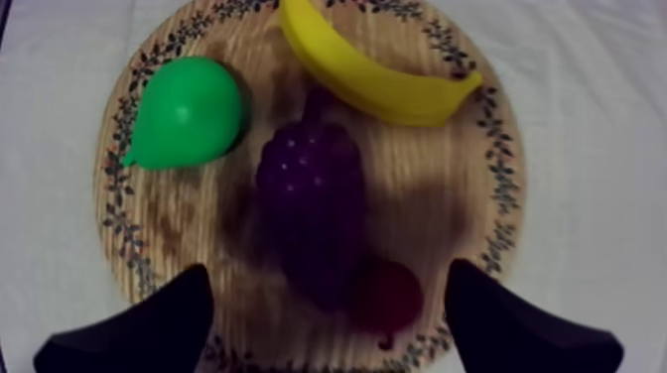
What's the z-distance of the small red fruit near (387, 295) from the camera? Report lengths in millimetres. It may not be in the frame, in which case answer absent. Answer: It's about 215 mm away.
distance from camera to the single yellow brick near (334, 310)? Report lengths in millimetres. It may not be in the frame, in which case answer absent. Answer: absent
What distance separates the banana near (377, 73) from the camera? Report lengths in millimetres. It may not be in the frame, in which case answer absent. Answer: The depth is 224 mm.
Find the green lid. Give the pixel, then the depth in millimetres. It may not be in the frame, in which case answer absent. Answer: absent
